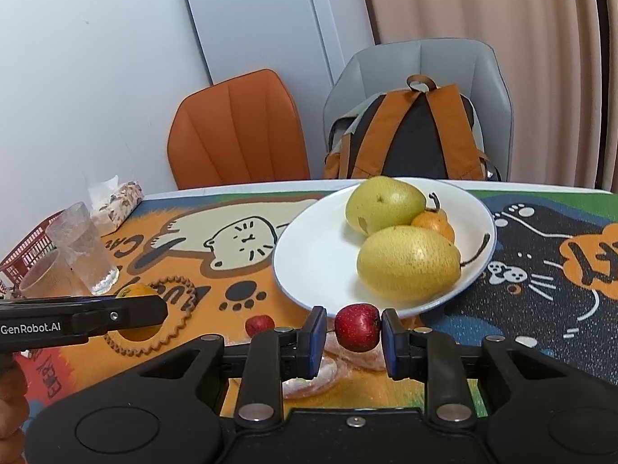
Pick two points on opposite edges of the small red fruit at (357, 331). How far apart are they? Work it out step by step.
True size ≈ 1.9 cm
Edges: (355, 304), (360, 353)
Size in the image = √((360 - 355)² + (353 - 304)²) = 49 px
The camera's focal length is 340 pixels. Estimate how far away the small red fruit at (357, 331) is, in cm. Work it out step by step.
Depth = focal length · true size / size in the image = 340 · 1.9 / 49 = 13.2 cm
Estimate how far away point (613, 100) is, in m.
1.03
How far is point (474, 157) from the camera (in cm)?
61.2
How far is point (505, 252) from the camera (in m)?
0.31
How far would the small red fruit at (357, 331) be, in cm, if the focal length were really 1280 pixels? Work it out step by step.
Depth = focal length · true size / size in the image = 1280 · 1.9 / 49 = 49.6 cm
